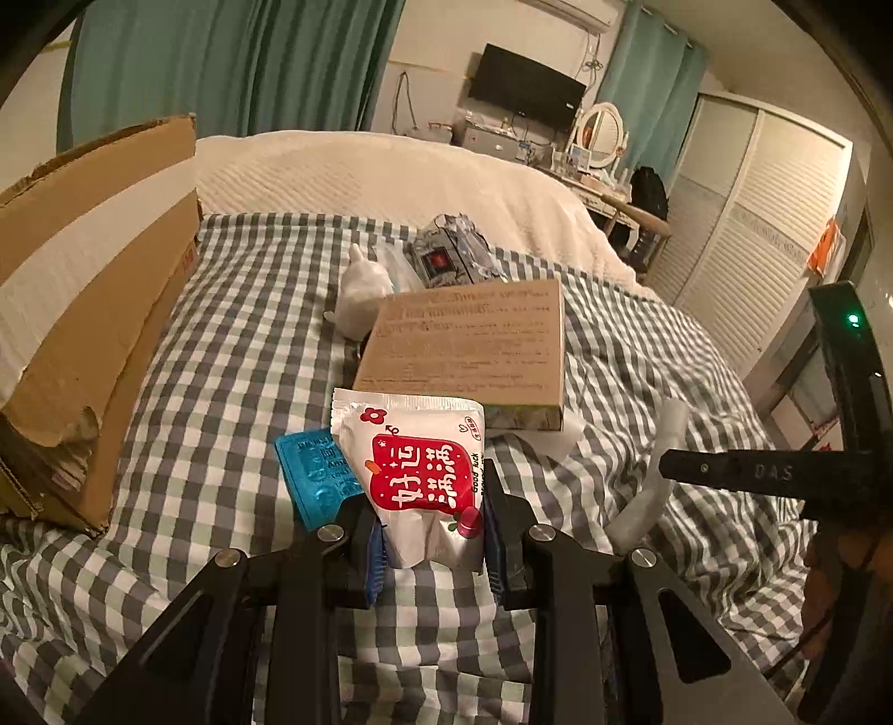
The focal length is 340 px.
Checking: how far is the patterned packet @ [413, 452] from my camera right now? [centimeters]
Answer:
9.7 cm
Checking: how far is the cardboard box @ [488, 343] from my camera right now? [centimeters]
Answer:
15.4 cm
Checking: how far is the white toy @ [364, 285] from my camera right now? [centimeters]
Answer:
22.0 cm
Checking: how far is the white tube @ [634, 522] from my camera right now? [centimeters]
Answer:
15.9 cm
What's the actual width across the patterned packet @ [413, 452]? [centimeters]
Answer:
3.5 cm
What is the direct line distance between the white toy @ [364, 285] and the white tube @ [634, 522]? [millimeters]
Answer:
224 mm
